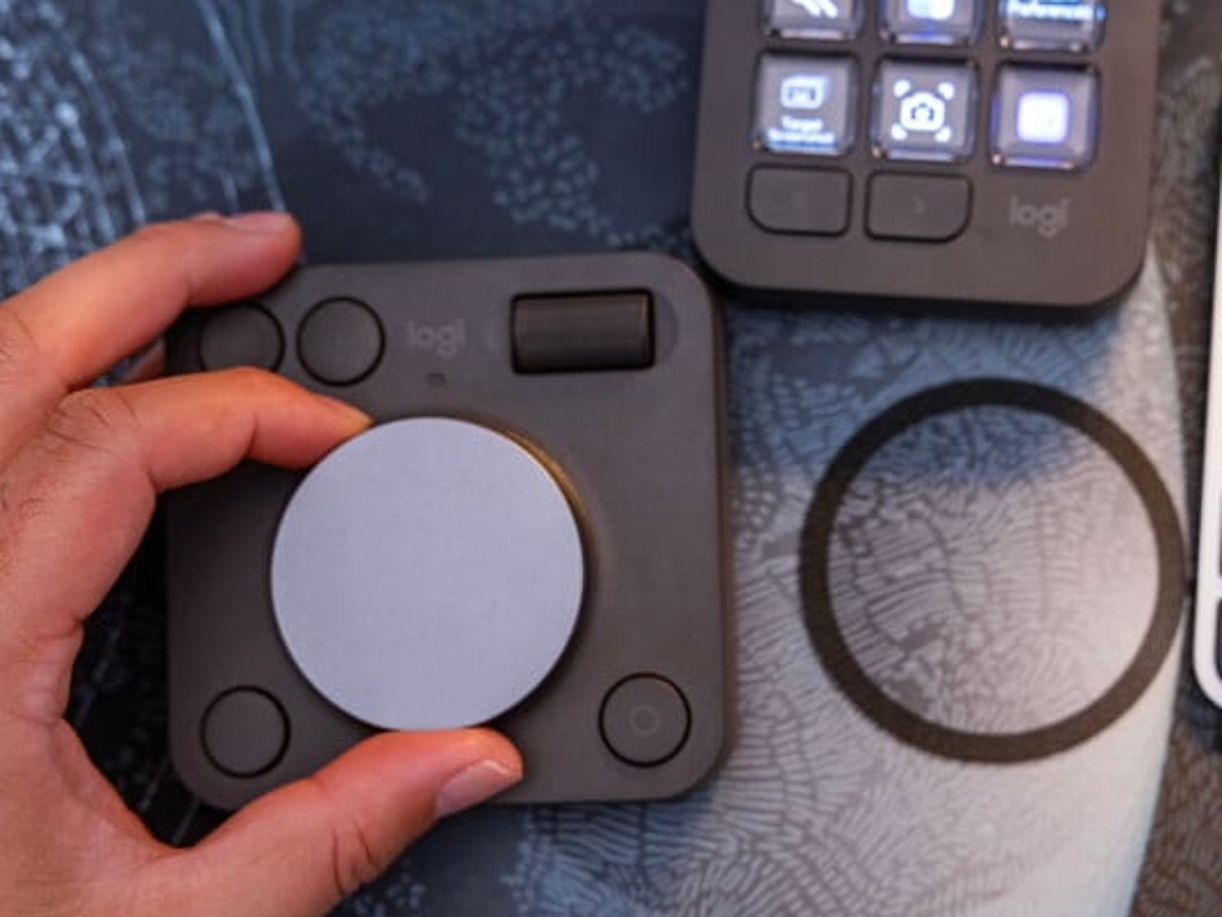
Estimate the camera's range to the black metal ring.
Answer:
About 0.414 m.
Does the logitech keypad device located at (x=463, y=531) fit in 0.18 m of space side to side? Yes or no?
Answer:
Yes.
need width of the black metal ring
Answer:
Probably around 0.063 m.
